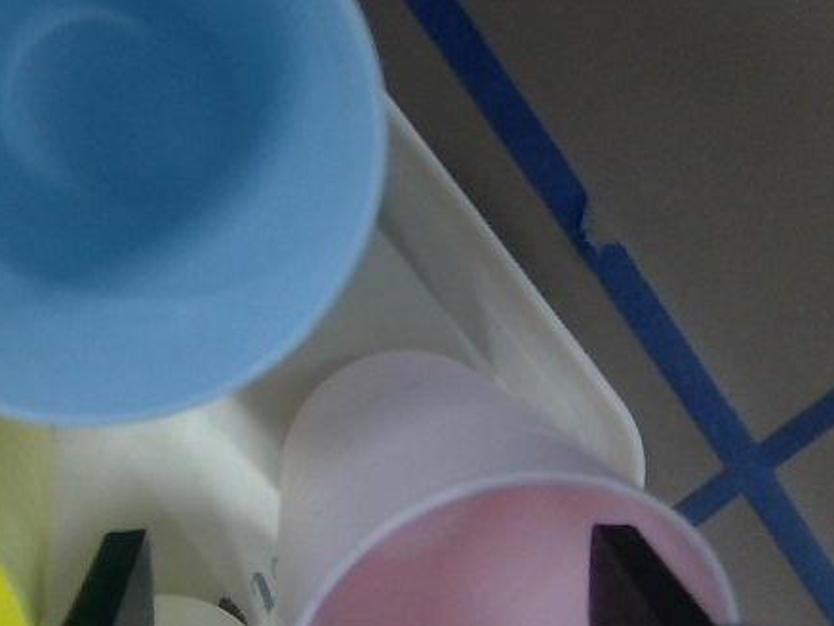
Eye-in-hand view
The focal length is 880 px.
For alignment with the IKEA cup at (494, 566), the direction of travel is right.
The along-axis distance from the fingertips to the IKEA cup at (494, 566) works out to 2 in.
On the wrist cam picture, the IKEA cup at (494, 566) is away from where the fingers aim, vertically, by 1 in down.
